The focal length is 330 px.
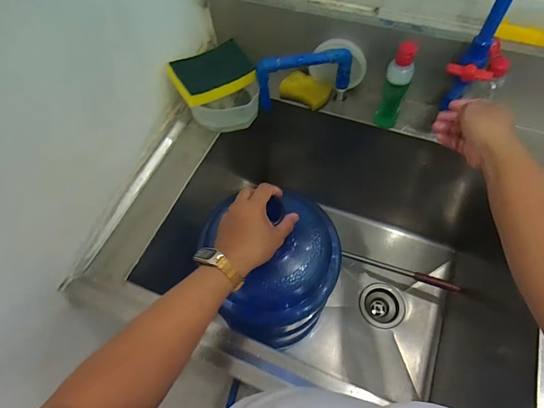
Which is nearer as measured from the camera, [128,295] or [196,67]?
[128,295]

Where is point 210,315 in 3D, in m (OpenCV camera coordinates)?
(-0.068, 0.125, 0.367)

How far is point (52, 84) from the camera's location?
45.0cm

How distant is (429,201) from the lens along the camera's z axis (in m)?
0.957

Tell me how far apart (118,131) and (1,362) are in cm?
37.9

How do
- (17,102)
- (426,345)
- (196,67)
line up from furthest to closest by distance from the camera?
(426,345) > (196,67) > (17,102)

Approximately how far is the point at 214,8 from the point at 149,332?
64.2cm

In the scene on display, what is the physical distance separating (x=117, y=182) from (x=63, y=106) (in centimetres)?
15.5

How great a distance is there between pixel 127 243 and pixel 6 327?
0.629 feet

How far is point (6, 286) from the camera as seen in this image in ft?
1.370

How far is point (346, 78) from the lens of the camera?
642 millimetres

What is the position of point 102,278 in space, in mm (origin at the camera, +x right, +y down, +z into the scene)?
(-280, 123, 543)

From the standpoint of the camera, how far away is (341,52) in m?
0.601

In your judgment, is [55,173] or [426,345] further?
[426,345]

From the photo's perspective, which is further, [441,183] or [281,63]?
[441,183]

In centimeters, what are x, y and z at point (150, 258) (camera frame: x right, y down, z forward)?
(-21.0, 9.5, 57.1)

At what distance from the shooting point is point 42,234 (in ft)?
1.521

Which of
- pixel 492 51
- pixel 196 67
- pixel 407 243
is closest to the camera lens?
pixel 492 51

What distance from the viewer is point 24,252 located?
437 mm

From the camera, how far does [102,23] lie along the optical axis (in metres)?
0.521

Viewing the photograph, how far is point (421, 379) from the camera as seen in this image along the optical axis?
773 millimetres

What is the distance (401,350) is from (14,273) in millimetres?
809

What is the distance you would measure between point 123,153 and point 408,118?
568 mm
